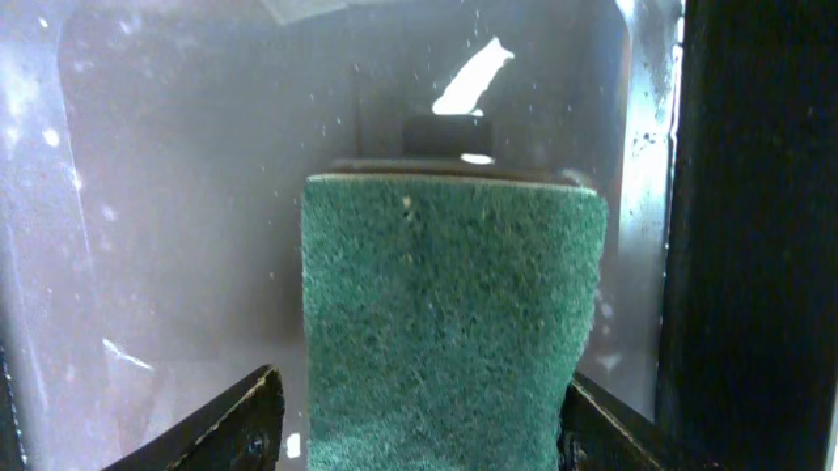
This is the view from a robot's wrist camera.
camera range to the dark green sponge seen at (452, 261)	76 mm
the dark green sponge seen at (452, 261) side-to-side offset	7 mm to the right
